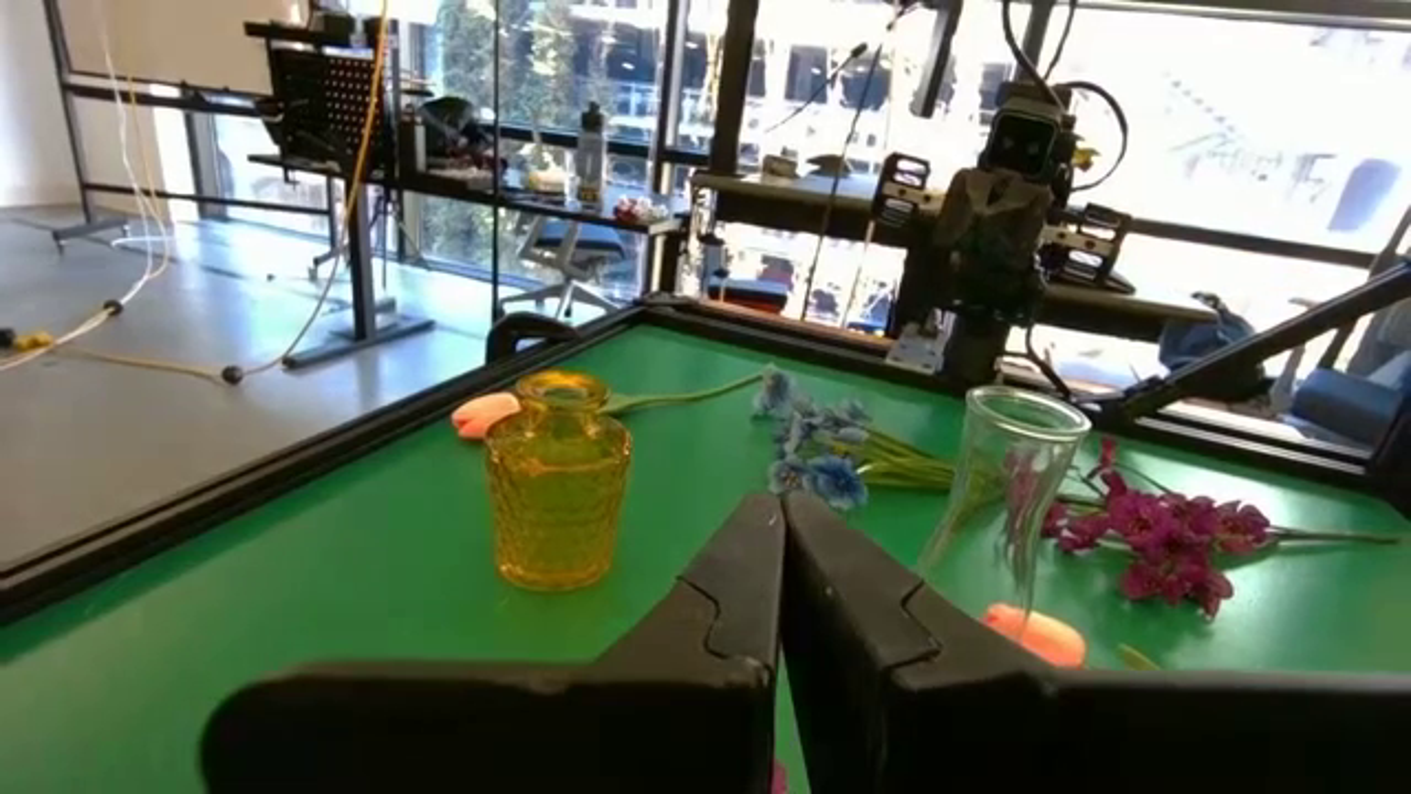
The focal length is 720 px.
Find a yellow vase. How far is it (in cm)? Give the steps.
Position in the image: (556, 448)
Edge pixels: (557, 371), (557, 587)
Span in pixels = 587 - 371 = 216 px
True span: about 11.0 cm
Depth = focal length * true span / span in pixels = 720 * 11.0 / 216 = 36.7 cm
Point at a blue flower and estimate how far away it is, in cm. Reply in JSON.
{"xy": [834, 481], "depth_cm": 46.0}
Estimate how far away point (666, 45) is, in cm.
340.5
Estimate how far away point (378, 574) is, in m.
0.362
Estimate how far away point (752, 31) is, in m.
1.061
